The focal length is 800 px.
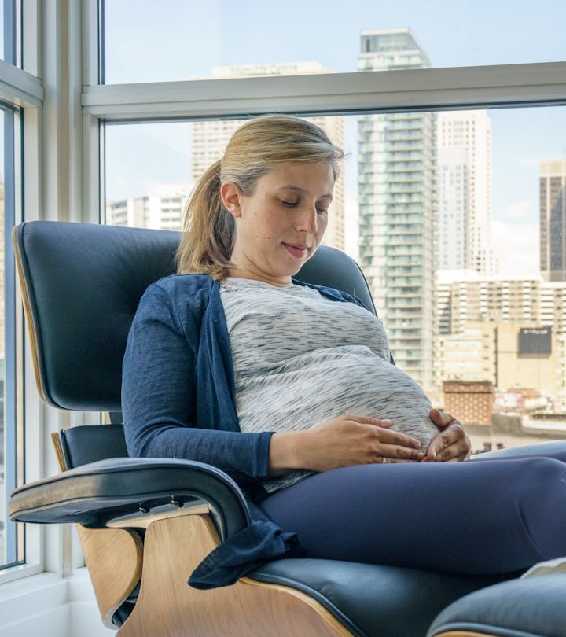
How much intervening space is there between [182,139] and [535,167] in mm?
941

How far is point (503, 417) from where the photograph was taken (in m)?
2.06

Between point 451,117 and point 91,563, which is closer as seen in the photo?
point 91,563

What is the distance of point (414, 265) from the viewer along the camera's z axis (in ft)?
6.97

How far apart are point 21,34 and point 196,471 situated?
1627 millimetres

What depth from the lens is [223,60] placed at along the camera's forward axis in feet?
7.07

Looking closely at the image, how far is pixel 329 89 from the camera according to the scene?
2084 mm

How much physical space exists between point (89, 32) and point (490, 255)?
4.04 feet

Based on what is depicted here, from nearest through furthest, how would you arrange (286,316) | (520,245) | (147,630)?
(147,630), (286,316), (520,245)

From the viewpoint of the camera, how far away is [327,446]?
1115mm

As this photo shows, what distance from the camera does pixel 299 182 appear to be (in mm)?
1448

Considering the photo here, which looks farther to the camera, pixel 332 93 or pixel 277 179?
pixel 332 93

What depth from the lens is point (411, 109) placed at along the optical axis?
2119 millimetres

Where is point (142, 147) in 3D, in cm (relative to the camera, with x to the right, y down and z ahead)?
(-39, -47, 222)

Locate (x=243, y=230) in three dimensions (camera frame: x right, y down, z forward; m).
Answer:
(-0.08, -0.17, 1.53)

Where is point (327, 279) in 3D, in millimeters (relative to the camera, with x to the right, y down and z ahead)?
(96, -84, 1728)

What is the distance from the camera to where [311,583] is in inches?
33.1

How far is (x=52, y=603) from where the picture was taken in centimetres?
202

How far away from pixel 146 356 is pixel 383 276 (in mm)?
1006

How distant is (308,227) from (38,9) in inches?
44.3

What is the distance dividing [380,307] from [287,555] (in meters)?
1.19

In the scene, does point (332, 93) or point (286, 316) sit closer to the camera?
point (286, 316)

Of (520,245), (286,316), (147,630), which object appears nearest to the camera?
(147,630)
